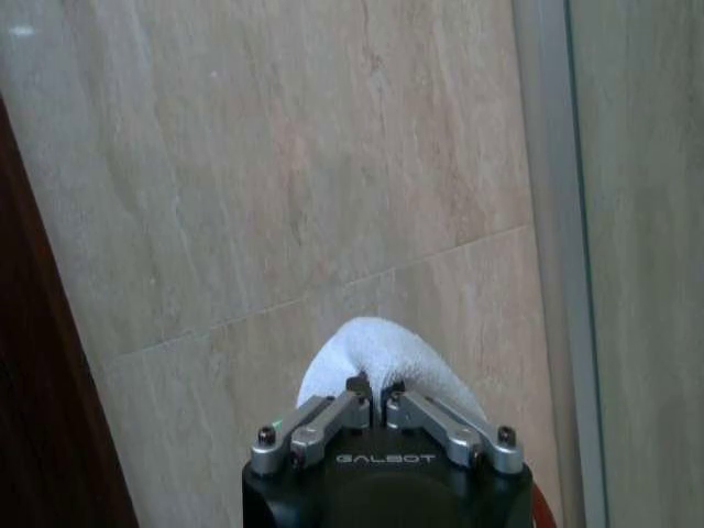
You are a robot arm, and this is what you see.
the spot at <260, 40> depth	0.324 meters
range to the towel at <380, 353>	0.189 meters
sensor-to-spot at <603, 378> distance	0.378 meters
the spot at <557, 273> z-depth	0.339 meters
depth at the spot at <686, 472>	0.404 meters
